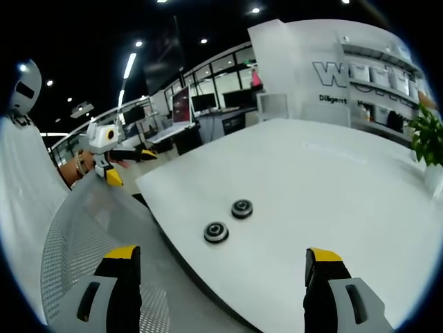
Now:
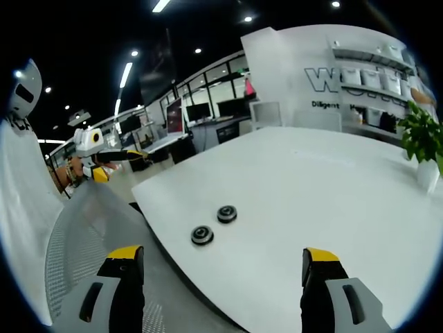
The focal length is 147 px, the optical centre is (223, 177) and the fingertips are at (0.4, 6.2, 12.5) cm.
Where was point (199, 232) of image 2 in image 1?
[212, 228]
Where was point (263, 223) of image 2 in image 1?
[280, 220]
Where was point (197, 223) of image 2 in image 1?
[211, 218]
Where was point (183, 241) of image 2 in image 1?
[195, 238]
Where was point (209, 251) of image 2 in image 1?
[223, 250]
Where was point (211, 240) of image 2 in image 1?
[226, 237]
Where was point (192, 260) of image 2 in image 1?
[204, 259]
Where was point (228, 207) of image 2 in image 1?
[243, 201]
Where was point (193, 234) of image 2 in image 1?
[206, 231]
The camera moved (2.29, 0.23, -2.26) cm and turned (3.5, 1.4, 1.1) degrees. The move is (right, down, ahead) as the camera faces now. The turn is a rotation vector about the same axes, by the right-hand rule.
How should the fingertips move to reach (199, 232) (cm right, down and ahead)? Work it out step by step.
In image 1: (212, 228)
Lens distortion: too large to triangulate
Estimated depth ≈ 26.8 cm
Right of the camera ≈ -4.7 cm
Down from the camera ≈ 10.6 cm
From the fingertips = (right, down, depth) - fingertips = (-4.7, 10.6, 26.8) - (0.4, 6.2, 12.5) = (-5.1, 4.4, 14.3) cm
If I closed now, would that point be between the fingertips? no
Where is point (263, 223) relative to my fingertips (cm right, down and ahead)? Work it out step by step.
In image 1: (280, 220)
Lens distortion: too large to triangulate
Estimated depth ≈ 28.1 cm
Right of the camera ≈ 8.2 cm
Down from the camera ≈ 9.4 cm
From the fingertips = (right, down, depth) - fingertips = (8.2, 9.4, 28.1) - (0.4, 6.2, 12.5) = (7.8, 3.2, 15.6) cm
If I closed now, would that point be between the fingertips? no
